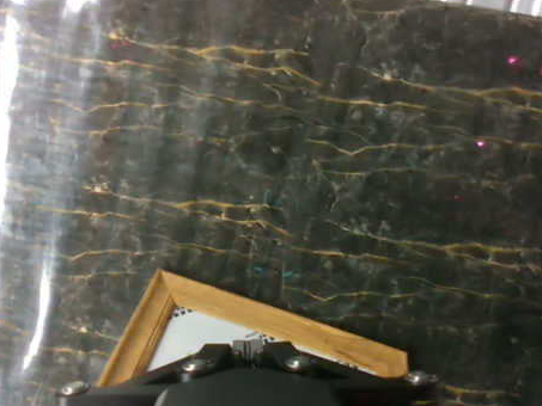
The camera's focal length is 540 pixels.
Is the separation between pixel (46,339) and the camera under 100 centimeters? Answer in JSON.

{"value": true}

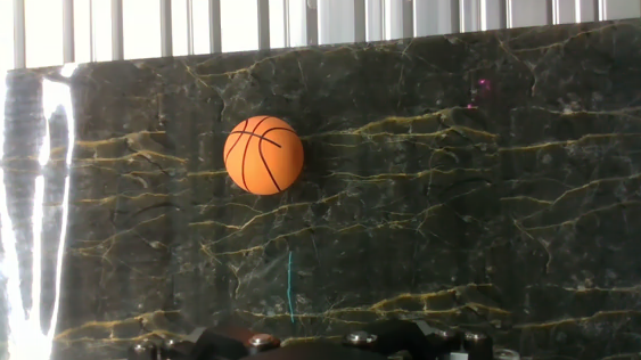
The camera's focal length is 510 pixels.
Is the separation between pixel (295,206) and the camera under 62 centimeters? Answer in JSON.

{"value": true}

